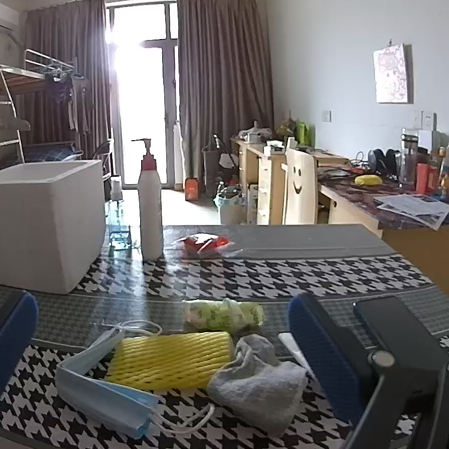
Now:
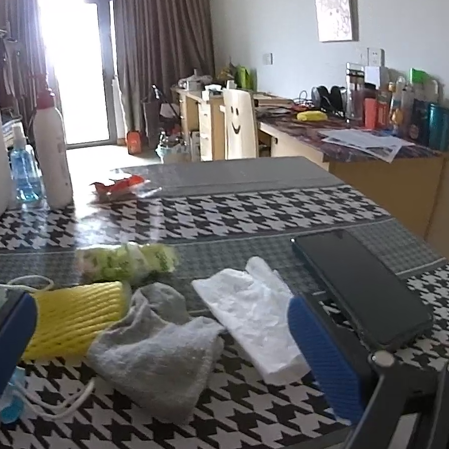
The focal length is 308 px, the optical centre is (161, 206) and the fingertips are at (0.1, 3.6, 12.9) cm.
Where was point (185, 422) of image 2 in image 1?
[279, 435]
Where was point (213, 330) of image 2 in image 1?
[302, 370]
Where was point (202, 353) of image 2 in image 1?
[296, 386]
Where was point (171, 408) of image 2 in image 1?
[276, 424]
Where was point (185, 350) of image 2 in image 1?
[285, 384]
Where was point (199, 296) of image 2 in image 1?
[285, 345]
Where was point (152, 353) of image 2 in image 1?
[262, 385]
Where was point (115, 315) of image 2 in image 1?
[226, 358]
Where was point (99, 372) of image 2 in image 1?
[216, 400]
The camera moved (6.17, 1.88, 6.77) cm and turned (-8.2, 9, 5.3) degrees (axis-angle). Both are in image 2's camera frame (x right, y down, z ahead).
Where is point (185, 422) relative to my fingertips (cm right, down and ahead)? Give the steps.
Same point in image 1: (279, 435)
Lens distortion: too large to triangulate
Estimated depth ≈ 14.0 cm
Right of the camera ≈ 1.3 cm
Down from the camera ≈ 12.0 cm
From the fingertips = (right, down, depth) - fingertips = (1.3, 12.0, 14.0) - (0.1, 3.6, 12.9) = (1.2, 8.4, 1.1) cm
Between the fingers? no
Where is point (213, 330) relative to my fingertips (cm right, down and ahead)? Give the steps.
Same point in image 1: (302, 370)
Lens distortion: too large to triangulate
Estimated depth ≈ 18.2 cm
Right of the camera ≈ 3.3 cm
Down from the camera ≈ 7.8 cm
From the fingertips = (right, down, depth) - fingertips = (3.3, 7.8, 18.2) - (0.1, 3.6, 12.9) = (3.2, 4.2, 5.3) cm
Between the fingers? no
